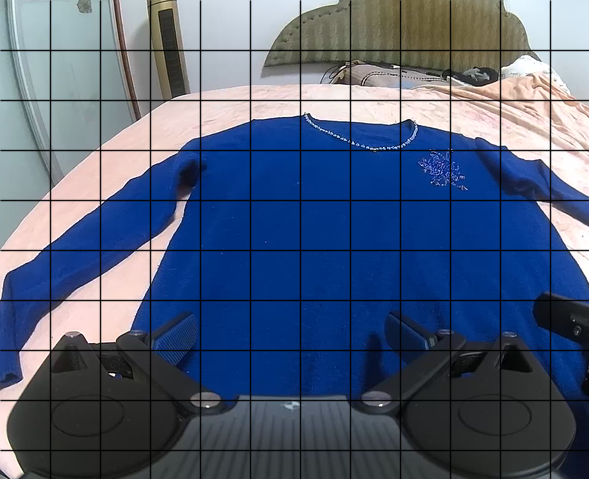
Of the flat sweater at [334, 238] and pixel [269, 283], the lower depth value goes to pixel [269, 283].
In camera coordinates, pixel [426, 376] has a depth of 2.7 in.
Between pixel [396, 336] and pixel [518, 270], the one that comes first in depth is pixel [396, 336].
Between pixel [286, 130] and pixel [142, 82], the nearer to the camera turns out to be pixel [286, 130].
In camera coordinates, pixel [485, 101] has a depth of 22.4 in.
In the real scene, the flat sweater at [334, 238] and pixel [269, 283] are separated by 2.6 in, point to point.
